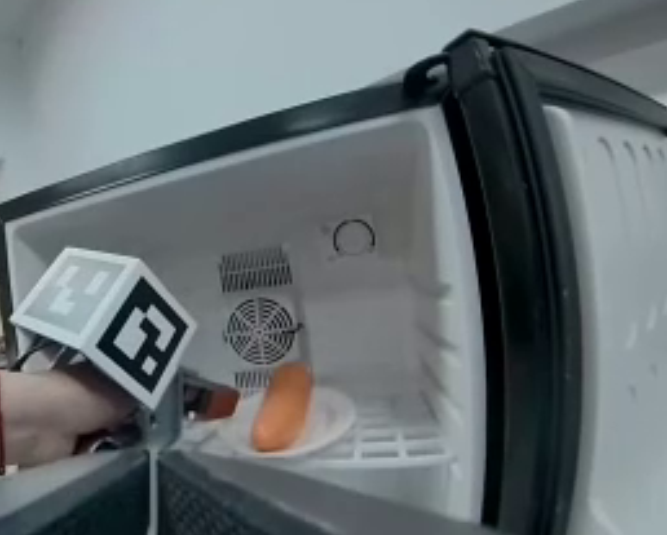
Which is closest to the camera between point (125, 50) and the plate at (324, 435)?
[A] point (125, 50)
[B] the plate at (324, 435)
B
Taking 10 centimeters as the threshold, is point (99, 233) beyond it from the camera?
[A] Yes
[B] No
A
